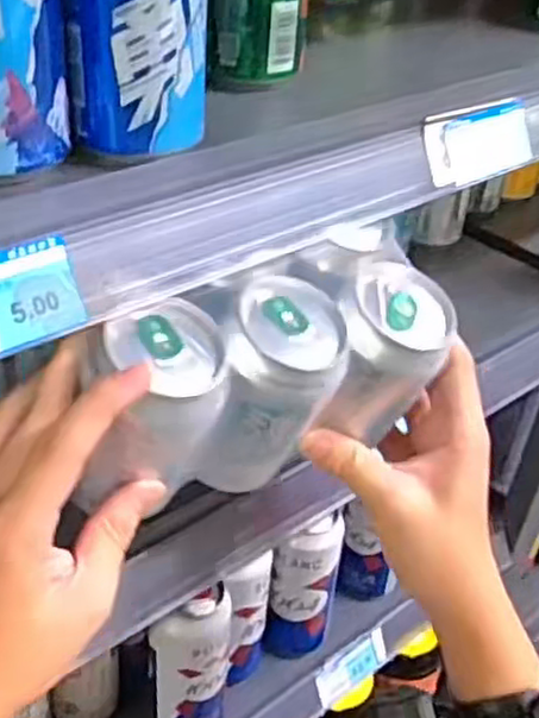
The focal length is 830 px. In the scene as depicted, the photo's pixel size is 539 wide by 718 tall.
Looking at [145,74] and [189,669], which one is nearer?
[145,74]

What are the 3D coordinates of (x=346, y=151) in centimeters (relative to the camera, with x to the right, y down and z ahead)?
(4.0, -10.8, 43.7)

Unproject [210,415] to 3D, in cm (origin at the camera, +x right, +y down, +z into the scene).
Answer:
(-2.7, 2.5, 36.1)

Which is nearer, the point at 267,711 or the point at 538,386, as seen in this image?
the point at 267,711

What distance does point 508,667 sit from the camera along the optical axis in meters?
0.433

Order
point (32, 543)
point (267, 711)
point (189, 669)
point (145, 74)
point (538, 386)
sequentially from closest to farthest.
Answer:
point (32, 543)
point (145, 74)
point (189, 669)
point (267, 711)
point (538, 386)

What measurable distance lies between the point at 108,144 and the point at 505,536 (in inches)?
28.11

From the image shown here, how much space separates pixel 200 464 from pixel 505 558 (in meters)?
0.645

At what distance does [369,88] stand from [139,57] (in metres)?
0.330

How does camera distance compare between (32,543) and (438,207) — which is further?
(438,207)

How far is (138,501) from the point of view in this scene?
37.2 centimetres

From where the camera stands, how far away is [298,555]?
0.698 m

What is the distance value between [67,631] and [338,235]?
0.764 ft

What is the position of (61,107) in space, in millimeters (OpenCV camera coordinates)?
(-92, -111, 361)

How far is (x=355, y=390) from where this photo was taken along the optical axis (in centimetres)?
41.0

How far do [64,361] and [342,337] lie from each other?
0.128 meters

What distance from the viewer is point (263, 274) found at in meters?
0.409

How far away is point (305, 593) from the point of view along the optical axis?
723mm

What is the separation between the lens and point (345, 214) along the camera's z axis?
1.420 ft

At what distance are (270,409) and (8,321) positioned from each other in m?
0.128

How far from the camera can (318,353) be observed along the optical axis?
1.249 feet

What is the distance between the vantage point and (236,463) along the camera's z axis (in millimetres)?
421

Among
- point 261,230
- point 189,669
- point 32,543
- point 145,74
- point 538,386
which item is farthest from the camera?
point 538,386
